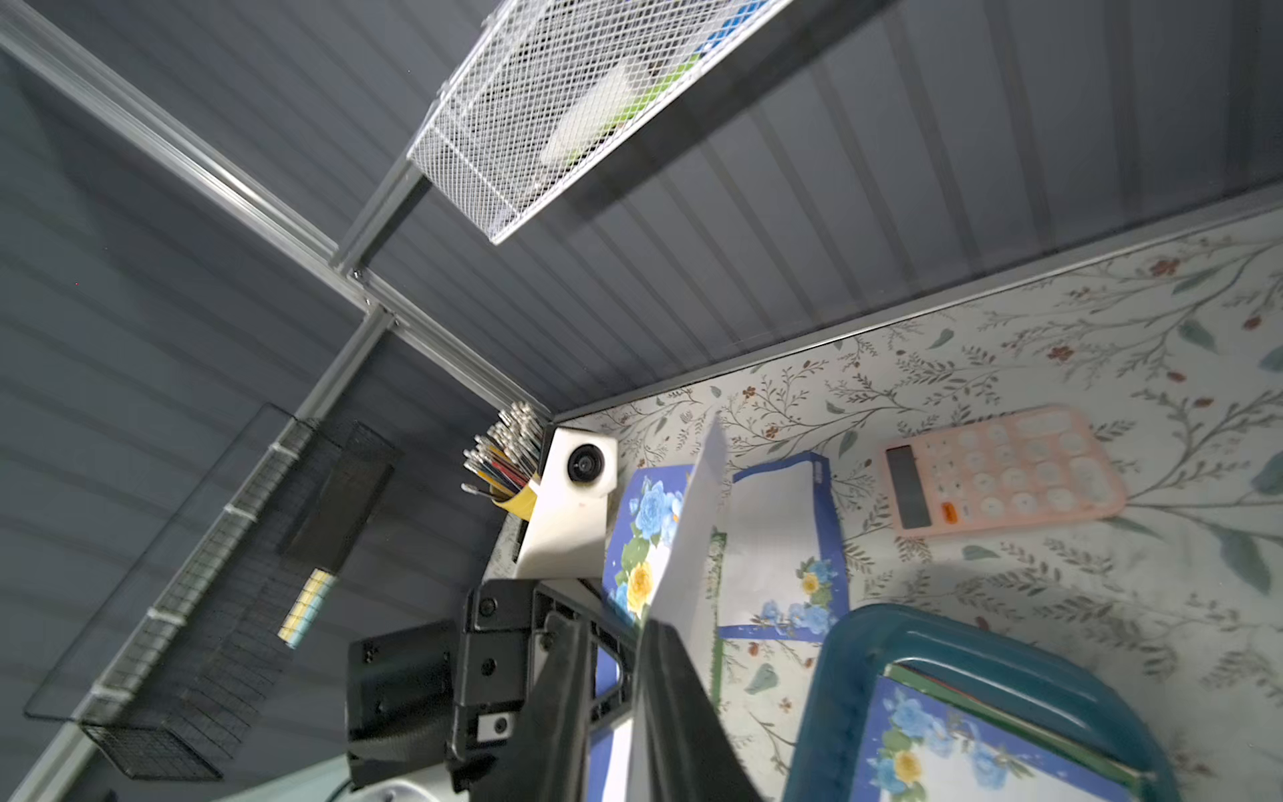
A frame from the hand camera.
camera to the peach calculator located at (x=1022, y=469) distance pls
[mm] 343 millimeters
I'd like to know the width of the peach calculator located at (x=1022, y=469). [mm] 83 millimeters
